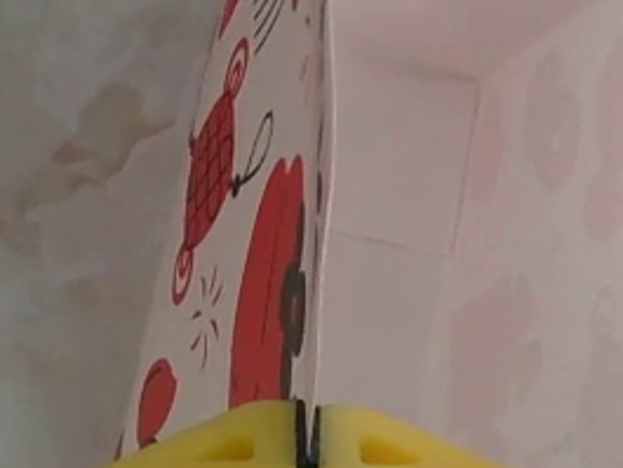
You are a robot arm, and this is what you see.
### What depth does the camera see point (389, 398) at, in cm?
34.2 centimeters.

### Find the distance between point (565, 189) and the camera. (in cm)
29.3 centimeters.

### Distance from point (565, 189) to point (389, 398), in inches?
4.0 inches.

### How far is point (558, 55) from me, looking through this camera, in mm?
307 millimeters.

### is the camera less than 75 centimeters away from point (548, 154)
Yes.

